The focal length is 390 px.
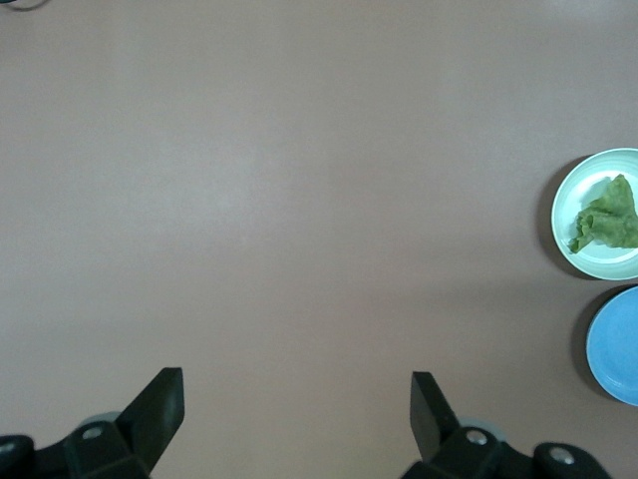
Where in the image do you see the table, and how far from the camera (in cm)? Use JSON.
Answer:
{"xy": [297, 399], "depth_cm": 65.9}

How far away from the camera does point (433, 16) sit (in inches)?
23.16

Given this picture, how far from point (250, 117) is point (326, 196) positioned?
175 millimetres

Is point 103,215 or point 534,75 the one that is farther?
point 103,215

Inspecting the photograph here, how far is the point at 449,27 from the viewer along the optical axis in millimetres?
588

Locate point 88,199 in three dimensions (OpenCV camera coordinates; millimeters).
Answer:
(-394, -75, 645)

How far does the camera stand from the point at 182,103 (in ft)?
2.039

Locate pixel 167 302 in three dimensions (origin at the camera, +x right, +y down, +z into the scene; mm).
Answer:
(-262, 100, 655)

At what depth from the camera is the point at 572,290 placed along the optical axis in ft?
2.021

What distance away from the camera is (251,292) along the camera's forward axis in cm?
64.5

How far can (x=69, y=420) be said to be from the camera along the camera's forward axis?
0.686 metres

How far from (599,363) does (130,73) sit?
88.9 centimetres

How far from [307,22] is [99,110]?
0.367 metres

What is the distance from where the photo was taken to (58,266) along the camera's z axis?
2.164 feet

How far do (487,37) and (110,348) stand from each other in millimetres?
803

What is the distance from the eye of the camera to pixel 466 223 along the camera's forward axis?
0.615m

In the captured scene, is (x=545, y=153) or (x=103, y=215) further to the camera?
(x=103, y=215)
